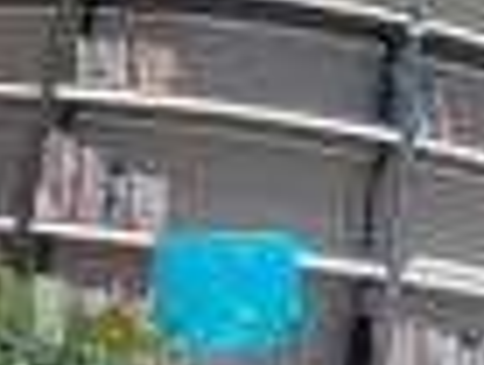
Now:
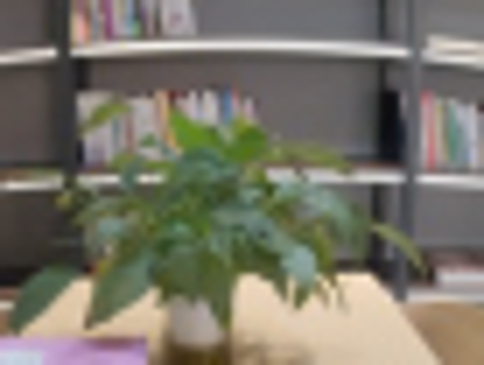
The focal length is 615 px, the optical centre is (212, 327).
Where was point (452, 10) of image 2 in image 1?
[441, 230]
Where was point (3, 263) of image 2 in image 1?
out of view
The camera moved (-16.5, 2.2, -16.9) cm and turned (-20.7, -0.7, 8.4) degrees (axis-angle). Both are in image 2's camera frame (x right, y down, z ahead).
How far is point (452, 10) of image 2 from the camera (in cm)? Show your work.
Same point in image 1: (441, 230)
Lens distortion: too large to triangulate
Depth by eye ≈ 191.4 cm
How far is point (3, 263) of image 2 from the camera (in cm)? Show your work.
Same point in image 1: out of view, so can't triangulate
Depth by eye ≈ 233.6 cm
